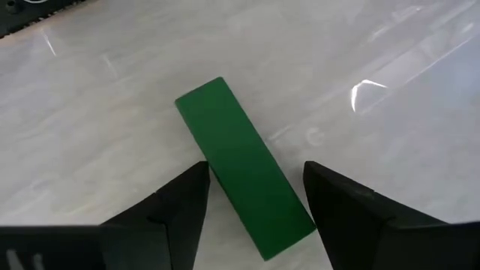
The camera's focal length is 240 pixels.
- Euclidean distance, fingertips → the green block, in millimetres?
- 22 millimetres.
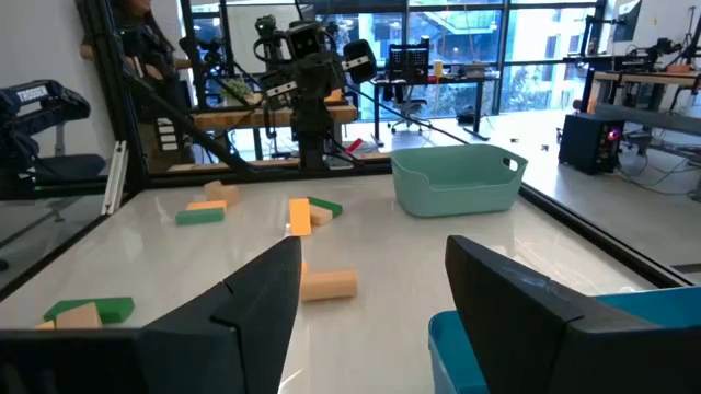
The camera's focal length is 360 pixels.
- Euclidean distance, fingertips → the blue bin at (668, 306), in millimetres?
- 287 millimetres.
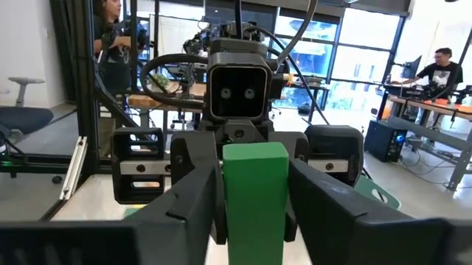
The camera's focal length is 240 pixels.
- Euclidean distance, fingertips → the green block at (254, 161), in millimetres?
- 20 millimetres.
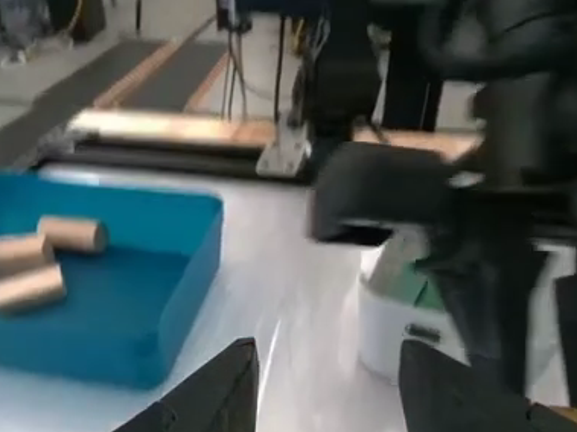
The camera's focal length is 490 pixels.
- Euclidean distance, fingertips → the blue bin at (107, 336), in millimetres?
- 251 millimetres.
